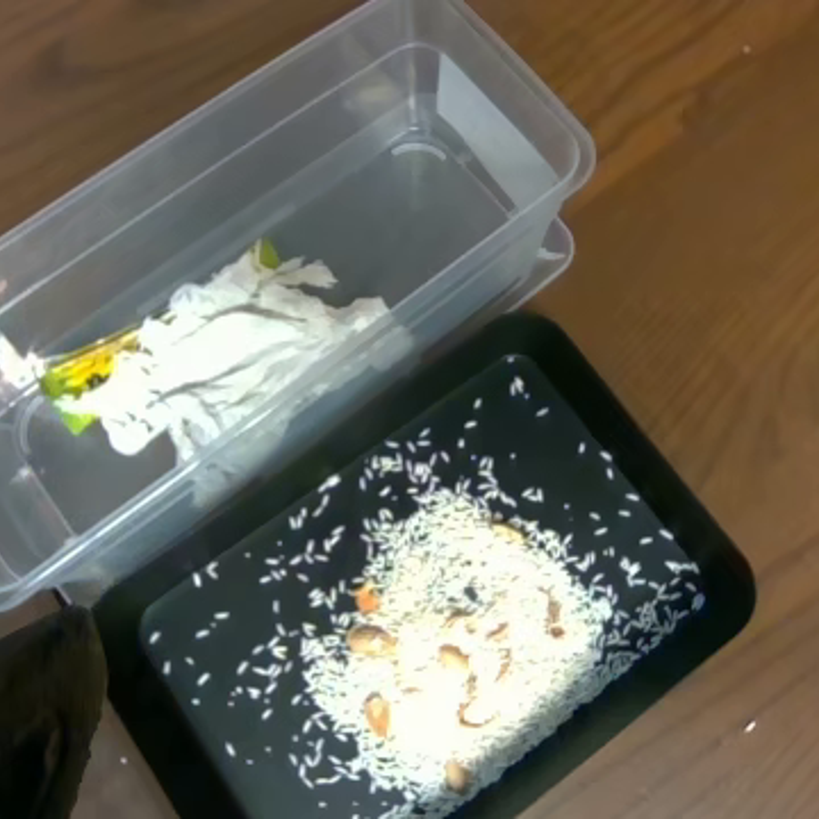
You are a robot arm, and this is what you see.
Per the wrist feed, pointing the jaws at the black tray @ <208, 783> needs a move down.
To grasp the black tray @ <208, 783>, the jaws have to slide left.
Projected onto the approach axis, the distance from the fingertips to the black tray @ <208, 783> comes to 17 cm.
